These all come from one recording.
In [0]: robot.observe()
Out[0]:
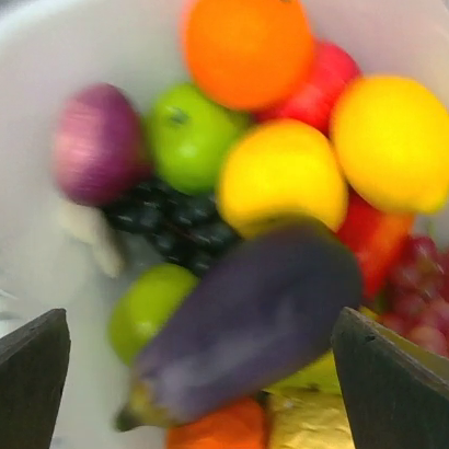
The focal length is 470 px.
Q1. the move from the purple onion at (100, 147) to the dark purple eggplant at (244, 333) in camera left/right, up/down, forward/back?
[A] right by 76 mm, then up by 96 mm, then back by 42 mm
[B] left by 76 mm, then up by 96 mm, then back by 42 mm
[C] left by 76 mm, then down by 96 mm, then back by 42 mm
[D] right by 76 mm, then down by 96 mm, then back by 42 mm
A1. [D] right by 76 mm, then down by 96 mm, then back by 42 mm

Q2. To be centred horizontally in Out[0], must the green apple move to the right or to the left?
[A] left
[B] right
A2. [B] right

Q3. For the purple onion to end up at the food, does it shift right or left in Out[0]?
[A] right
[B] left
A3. [A] right

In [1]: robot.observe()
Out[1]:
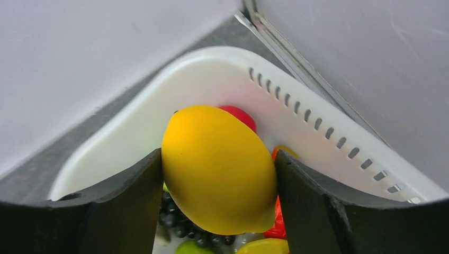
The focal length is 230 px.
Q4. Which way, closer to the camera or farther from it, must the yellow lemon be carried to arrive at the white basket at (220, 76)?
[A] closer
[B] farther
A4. [B] farther

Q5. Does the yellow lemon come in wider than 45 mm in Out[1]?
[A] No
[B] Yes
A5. [B] Yes

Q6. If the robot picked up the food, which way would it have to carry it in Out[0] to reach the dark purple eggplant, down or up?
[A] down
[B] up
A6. [A] down

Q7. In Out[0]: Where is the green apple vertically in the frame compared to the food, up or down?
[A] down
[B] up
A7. [A] down

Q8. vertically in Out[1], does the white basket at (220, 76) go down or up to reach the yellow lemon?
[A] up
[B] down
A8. [B] down

